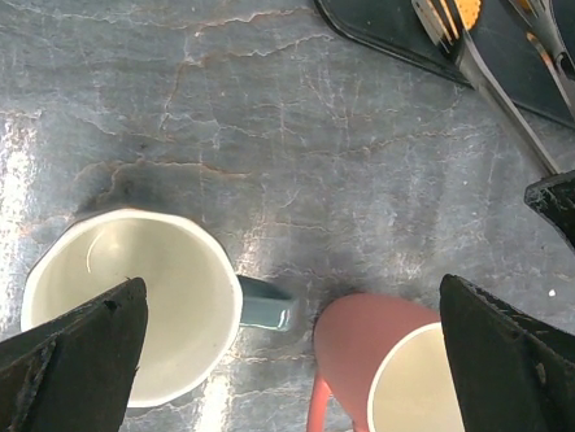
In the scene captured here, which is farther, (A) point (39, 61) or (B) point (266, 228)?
(B) point (266, 228)

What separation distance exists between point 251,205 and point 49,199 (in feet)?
0.387

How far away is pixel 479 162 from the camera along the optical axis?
0.386 metres

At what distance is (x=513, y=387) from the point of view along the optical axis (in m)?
0.096

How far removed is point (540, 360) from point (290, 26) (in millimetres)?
282

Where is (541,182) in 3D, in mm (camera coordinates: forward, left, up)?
(299, -152, 20)

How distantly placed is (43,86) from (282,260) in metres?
0.175

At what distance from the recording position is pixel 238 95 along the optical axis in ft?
1.044

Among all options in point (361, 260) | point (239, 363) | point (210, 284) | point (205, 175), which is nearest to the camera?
point (210, 284)

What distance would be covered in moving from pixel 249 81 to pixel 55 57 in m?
0.111

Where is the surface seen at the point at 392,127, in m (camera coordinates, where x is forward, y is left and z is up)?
(0.357, -0.074, 0.062)

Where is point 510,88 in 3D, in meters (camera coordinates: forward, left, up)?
(0.387, -0.171, 0.098)

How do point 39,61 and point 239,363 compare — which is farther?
point 239,363

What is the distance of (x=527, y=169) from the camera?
0.402m

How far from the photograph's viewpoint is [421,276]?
0.380 m

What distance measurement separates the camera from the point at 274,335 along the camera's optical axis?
345 millimetres

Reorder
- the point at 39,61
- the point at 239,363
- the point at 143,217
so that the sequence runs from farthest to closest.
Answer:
the point at 239,363
the point at 39,61
the point at 143,217

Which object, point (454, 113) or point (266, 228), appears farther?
point (454, 113)

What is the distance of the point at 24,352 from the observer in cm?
9.3

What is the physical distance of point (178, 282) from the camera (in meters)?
0.259

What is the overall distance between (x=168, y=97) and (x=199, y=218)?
2.95 inches

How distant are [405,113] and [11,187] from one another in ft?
0.835

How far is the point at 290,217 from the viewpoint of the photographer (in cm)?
33.9
